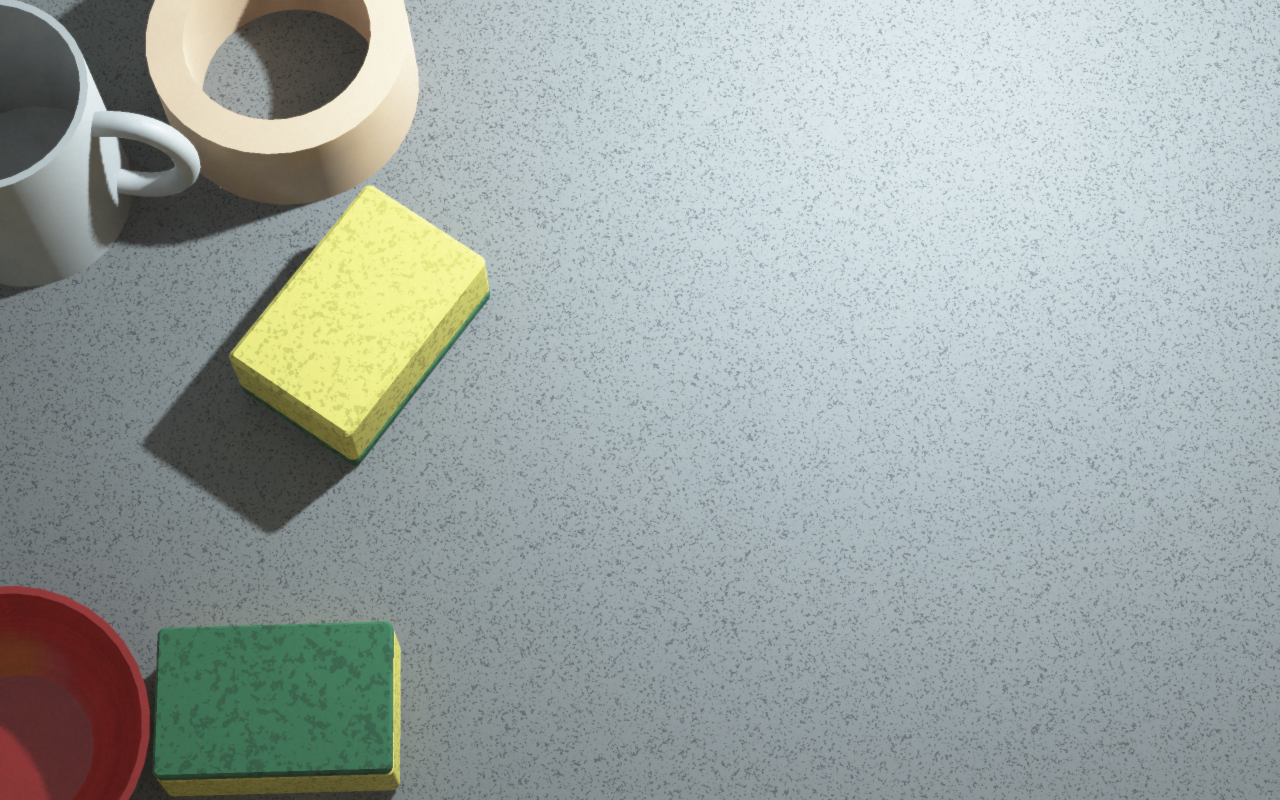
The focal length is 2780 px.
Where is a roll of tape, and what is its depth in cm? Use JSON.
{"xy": [295, 144], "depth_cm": 110.1}
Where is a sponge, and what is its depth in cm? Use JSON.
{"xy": [361, 324], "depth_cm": 108.6}
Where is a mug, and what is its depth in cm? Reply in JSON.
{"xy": [83, 168], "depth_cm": 107.8}
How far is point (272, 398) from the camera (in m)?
1.092
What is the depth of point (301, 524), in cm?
109.5
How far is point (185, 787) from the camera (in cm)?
104.2
